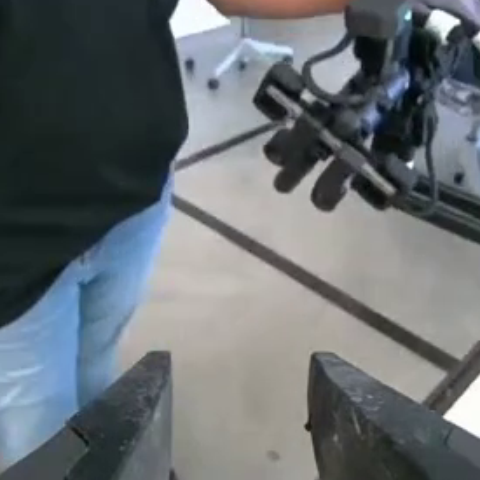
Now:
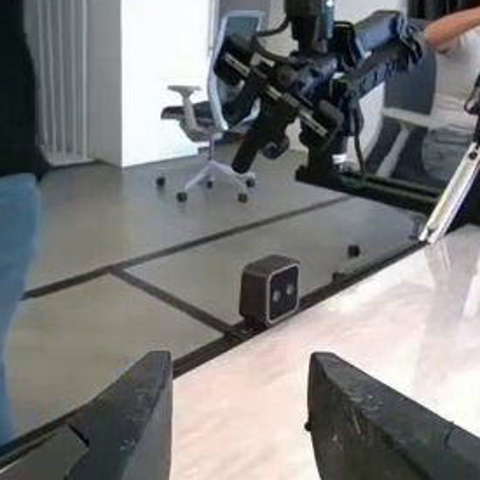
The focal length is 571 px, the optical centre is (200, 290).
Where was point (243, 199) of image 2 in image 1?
hidden
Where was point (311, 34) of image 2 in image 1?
[380, 61]
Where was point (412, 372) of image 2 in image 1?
out of view
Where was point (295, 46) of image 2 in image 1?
[358, 69]
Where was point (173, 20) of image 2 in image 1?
out of view
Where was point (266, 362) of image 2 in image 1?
out of view
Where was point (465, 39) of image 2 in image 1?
out of view
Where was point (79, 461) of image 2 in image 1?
on the gripper
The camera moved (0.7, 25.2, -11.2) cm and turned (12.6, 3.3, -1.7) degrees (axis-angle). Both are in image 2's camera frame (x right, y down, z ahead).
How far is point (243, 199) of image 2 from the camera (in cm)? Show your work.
In image 1: hidden, so can't triangulate
Depth ≈ 351.3 cm
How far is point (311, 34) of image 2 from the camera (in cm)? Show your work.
In image 1: (380, 61)
Lens distortion: small
With the camera's turn undone = (380, 61) rotated by (-12.6, -3.3, 1.7) degrees = (339, 204)
Shift in y = 204 - 34 = 170 px
Pixels from centre = 204 - 290 = -86 px
Depth = (focal length · move down - pixels from centre · move ahead) / shift = (571 · 25.2 - (-86) · (-11.2)) / 170 = (14389.2 - 963.2) / 170 = 13426 / 170 = 79.0 cm
